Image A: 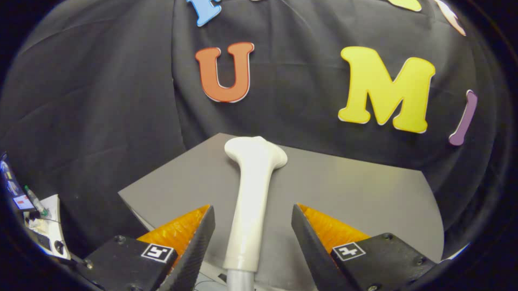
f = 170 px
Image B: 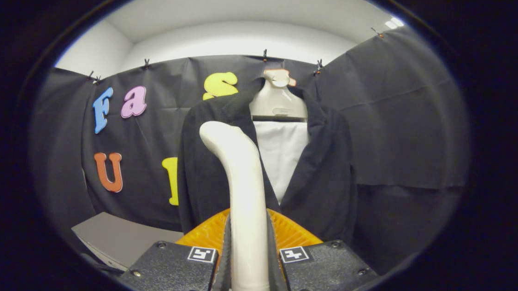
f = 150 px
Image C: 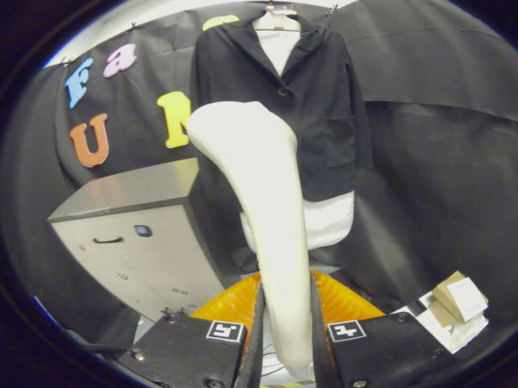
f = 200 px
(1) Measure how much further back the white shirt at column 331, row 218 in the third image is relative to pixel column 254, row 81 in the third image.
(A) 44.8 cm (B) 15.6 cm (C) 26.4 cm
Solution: B
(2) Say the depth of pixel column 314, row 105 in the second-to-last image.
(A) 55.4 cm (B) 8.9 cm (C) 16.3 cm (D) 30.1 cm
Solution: D
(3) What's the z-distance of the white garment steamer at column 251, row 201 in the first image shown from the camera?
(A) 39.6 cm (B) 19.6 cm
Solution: B
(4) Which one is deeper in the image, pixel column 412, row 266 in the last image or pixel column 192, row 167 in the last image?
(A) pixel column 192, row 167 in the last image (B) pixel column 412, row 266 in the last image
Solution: B
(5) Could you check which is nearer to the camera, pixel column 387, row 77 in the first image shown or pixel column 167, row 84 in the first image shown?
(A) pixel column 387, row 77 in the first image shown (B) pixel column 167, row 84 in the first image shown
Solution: A
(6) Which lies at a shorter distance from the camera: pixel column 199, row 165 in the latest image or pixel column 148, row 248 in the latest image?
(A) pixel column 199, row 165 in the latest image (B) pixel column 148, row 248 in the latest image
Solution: B
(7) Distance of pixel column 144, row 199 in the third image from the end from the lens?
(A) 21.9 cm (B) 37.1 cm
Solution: A
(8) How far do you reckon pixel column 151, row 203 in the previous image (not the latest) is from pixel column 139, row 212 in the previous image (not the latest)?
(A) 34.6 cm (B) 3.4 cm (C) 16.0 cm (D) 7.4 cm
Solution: C
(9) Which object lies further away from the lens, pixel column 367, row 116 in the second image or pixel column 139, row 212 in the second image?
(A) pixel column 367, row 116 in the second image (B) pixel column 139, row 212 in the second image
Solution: B
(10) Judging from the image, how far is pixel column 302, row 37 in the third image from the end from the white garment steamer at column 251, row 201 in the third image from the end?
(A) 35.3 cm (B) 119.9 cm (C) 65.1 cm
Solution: C
